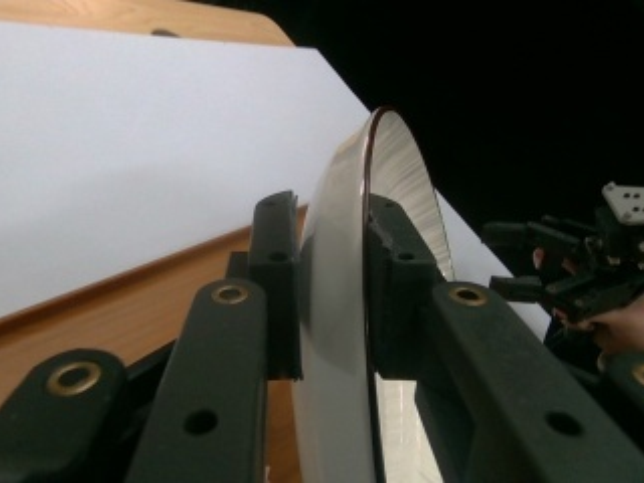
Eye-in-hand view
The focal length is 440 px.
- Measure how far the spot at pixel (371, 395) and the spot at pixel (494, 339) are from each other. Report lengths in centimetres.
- 2.6 cm.
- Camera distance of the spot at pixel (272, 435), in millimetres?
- 253 mm.
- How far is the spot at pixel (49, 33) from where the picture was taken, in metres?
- 0.337 m.
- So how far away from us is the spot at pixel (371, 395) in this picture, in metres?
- 0.082 m.
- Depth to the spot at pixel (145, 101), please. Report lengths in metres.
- 0.358 m.
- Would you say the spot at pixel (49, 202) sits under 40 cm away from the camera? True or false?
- True.
